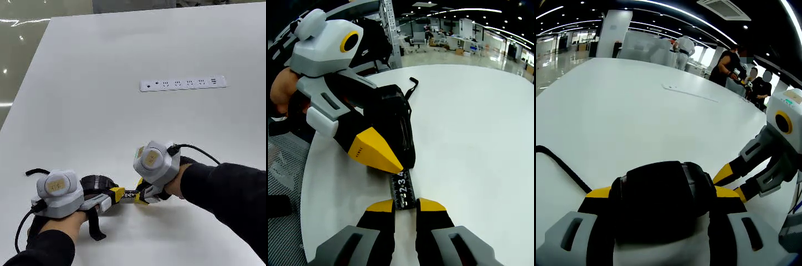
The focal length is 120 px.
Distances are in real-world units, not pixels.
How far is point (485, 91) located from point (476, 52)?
4398 millimetres

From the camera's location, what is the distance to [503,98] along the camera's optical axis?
7.86 inches

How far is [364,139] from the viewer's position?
9.0 centimetres

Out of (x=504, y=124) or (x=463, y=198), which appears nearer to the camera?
(x=463, y=198)

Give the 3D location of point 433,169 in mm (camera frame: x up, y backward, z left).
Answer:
(-45, -136, -41)

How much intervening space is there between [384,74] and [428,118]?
28.5cm

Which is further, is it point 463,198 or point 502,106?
point 502,106

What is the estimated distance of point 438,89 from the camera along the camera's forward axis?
0.24 m

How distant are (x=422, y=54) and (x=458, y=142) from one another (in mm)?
3473

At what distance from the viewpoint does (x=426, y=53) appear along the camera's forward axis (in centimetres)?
284.8

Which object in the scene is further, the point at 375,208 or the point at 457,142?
the point at 457,142

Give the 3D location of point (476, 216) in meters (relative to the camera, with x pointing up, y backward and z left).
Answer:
(-0.095, -0.088, -0.086)

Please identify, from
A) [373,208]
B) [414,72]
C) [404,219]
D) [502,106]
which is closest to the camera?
[373,208]

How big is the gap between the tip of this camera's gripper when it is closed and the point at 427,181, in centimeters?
2.5

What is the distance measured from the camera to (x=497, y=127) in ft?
0.51

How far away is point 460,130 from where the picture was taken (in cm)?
16.3

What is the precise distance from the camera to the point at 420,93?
0.24 metres

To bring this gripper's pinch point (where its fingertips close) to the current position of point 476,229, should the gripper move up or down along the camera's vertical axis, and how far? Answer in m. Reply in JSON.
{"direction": "down", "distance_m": 0.040}

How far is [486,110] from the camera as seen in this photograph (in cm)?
18.1

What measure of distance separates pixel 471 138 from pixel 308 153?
12.61 inches

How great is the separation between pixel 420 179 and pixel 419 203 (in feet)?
0.14

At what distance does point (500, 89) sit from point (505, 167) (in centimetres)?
23.7

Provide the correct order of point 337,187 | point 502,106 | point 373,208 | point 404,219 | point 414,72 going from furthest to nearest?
point 414,72, point 502,106, point 337,187, point 404,219, point 373,208

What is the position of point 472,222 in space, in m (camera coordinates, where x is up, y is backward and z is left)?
(-0.101, -0.084, -0.081)

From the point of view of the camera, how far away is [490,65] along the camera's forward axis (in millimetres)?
2171

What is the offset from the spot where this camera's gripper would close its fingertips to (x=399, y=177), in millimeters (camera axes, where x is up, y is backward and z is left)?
(20, -2, 12)

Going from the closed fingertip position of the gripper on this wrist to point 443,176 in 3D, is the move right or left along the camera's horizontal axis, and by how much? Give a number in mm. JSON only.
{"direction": "right", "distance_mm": 41}
